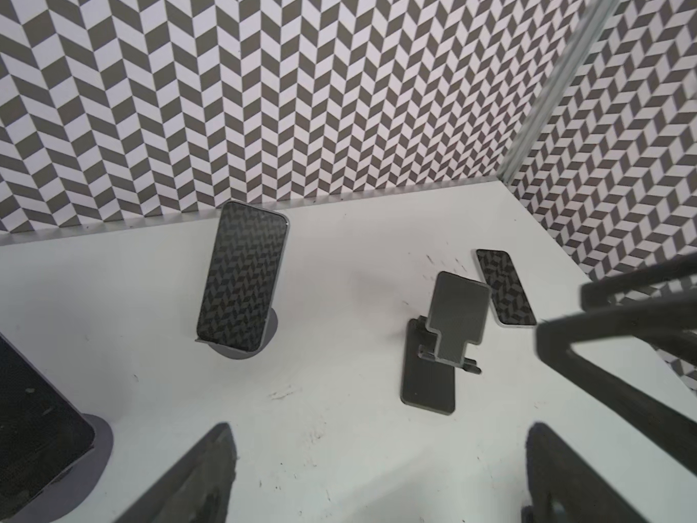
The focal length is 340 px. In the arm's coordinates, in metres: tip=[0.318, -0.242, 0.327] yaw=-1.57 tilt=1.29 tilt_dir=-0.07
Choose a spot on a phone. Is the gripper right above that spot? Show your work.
Phone: pixel (242, 274)
Spot straight below the gripper: below the image
Error right in the image ≈ -0.085 m
Error up in the image ≈ 0.214 m
Image right, in the arm's axes = (cos(yaw), sin(yaw)) = (cos(-1.57), sin(-1.57)) = (0.001, -1.000)
Image up, in the arm's axes = (-sin(yaw), cos(yaw)) = (1.000, 0.001)
Move = error right × image right + error up × image up = -0.085 × (0.001, -1.000) + 0.214 × (1.000, 0.001) = (0.214, 0.085) m
Target = tip + move = (0.318, -0.242) + (0.214, 0.085) = (0.532, -0.157) m
Distance to move = √(0.214² + 0.085²) = 0.230 m
Lined up (within 0.02 m)? 0.230 ≥ 0.02, so no
